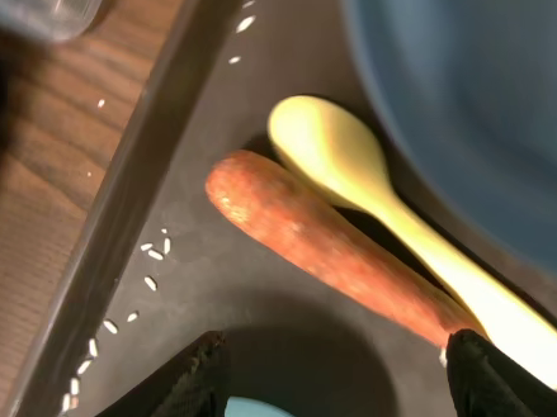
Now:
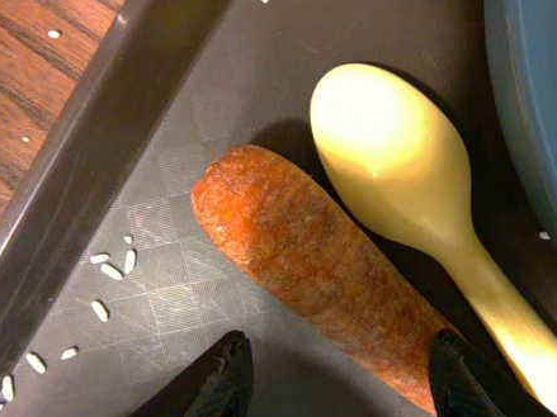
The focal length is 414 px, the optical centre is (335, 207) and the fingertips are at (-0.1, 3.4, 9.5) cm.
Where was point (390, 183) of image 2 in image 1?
[330, 166]
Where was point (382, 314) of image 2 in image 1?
[335, 241]
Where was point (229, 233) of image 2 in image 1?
[232, 201]
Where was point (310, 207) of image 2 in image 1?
[280, 179]
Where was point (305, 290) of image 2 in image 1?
[283, 231]
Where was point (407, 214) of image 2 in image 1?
[345, 184]
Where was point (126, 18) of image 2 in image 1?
[149, 90]
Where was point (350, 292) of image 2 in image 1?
[312, 229]
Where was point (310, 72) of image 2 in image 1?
[268, 104]
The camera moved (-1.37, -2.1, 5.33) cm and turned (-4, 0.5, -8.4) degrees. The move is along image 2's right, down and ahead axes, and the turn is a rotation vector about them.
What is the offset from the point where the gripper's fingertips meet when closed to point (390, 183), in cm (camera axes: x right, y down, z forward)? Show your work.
In image 1: (330, 166)
Lens distortion: small
Corrected for the turn = (330, 166) rotated by (4, -0.5, 8.4) degrees = (335, 136)
Shift in x = 335 − 390 = -55 px
Pixels from centre = 335 − 335 = 0 px
Depth = (focal length × move right − pixels from centre × move ahead) / shift = (414 × (-1.37) − 0 × 5.33) / (-55) = (-567.18 − 0) / (-55) = -567.18 / (-55) = 10.3 cm
Right of the camera = (x − centre x) × depth / focal length = (390 − 335) × 10.3 / 414 = 1.4 cm
Down from the camera = (y − centre y) × depth / focal length = (183 − 207) × 10.3 / 414 = -0.6 cm
Offset = (right, down, depth) − fingertips = (1.4, -0.6, 10.3) − (-0.1, 3.4, 9.5) = (1.5, -4.0, 0.8) cm
Between the fingers? no
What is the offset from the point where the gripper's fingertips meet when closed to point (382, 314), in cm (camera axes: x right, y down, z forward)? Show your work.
In image 1: (335, 241)
Lens distortion: small
Corrected for the turn = (335, 241) rotated by (4, -0.5, 8.4) degrees = (329, 211)
Shift in y = 211 − 314 = -103 px
Pixels from centre = 211 − 207 = 4 px
Depth = (focal length × move down − pixels from centre × move ahead) / shift = (414 × (-2.1) − 4 × 5.33) / (-103) = (-869.4 − 21.32) / (-103) = -890.72 / (-103) = 8.6 cm
Right of the camera = (x − centre x) × depth / focal length = (382 − 335) × 8.6 / 414 = 1.0 cm
Down from the camera = (y − centre y) × depth / focal length = (314 − 207) × 8.6 / 414 = 2.2 cm
Offset = (right, down, depth) − fingertips = (1.0, 2.2, 8.6) − (-0.1, 3.4, 9.5) = (1.1, -1.2, -0.9) cm
Between the fingers? maybe
